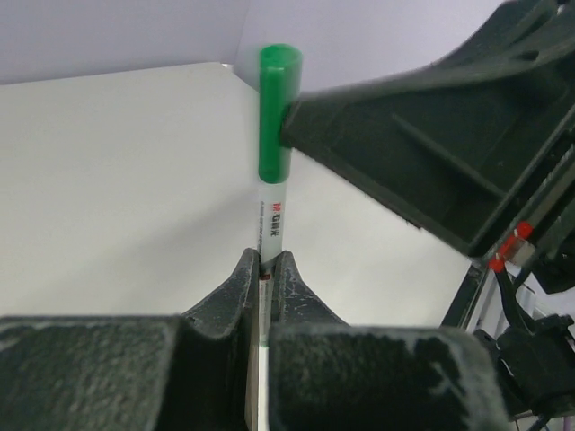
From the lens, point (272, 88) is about 4.0 inches away.
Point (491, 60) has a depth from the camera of 4.6 inches.
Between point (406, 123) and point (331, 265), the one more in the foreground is point (406, 123).
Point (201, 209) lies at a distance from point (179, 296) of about 5.6 inches.
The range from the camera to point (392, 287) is 20.6 inches.
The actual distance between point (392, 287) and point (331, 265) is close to 3.9 inches.
